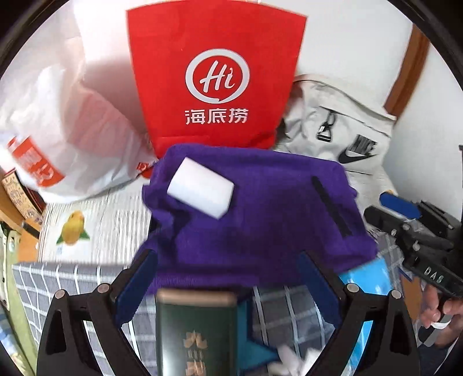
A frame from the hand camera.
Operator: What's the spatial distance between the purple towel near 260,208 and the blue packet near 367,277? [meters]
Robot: 0.197 m
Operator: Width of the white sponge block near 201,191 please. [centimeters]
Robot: 5.8 cm
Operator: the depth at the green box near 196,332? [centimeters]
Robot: 12.9 cm
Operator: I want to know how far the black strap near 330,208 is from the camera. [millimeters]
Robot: 287 mm
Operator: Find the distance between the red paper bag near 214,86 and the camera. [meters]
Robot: 0.208 m
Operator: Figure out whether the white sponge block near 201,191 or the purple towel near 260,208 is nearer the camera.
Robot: the white sponge block
